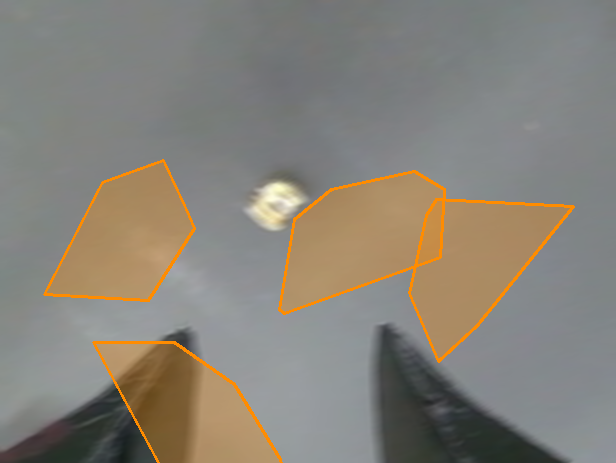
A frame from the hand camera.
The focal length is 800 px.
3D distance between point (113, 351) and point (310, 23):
102 mm
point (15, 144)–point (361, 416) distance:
124 mm
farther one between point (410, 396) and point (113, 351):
point (113, 351)
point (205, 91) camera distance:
197 mm
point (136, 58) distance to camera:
191 mm
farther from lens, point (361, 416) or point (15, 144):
point (361, 416)
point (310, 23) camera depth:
194 mm
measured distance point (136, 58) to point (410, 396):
117 mm
